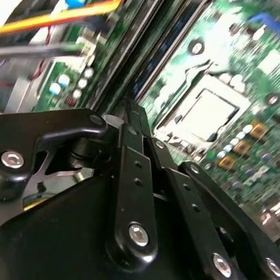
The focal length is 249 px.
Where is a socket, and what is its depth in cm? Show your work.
Location: (207, 114)
Opposite edges: (185, 142), (221, 82)
Size in pixels = sqrt((221 - 185)^2 + (142 - 82)^2) = 70 px
True size: about 5.4 cm
Depth = focal length * true size / size in pixels = 249 * 5.4 / 70 = 19.2 cm
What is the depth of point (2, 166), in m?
0.07
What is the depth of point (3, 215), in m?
0.07
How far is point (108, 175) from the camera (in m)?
0.10
